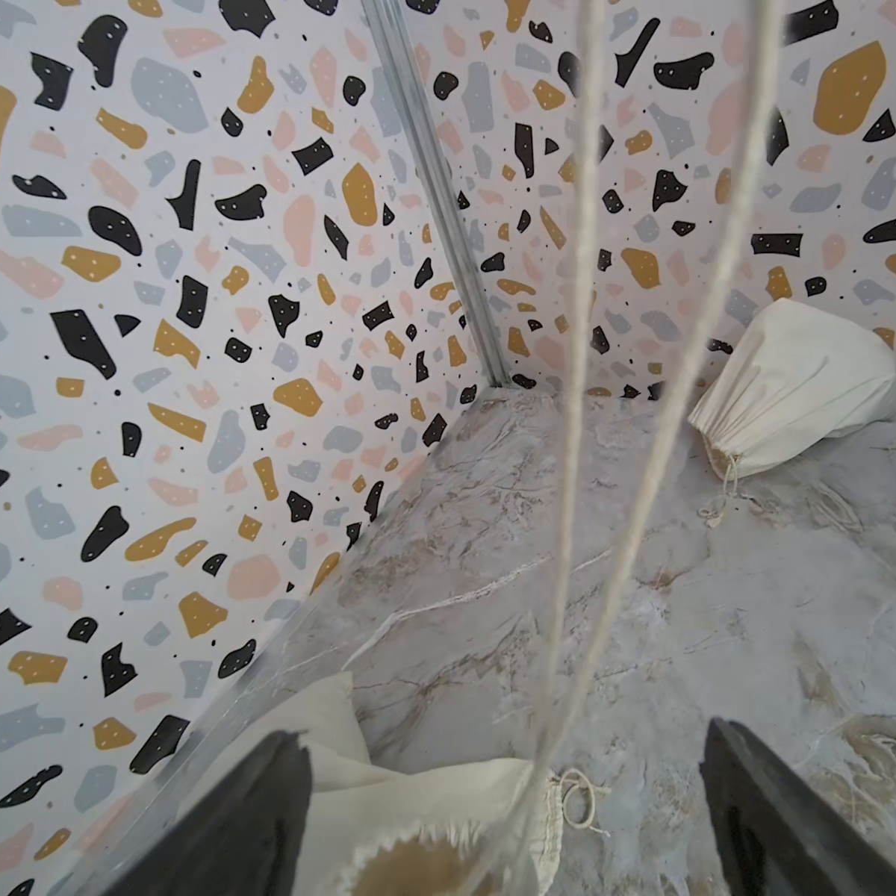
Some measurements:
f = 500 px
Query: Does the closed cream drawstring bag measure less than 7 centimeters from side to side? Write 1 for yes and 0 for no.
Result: 0
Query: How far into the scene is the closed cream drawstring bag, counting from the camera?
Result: 50.6 centimeters
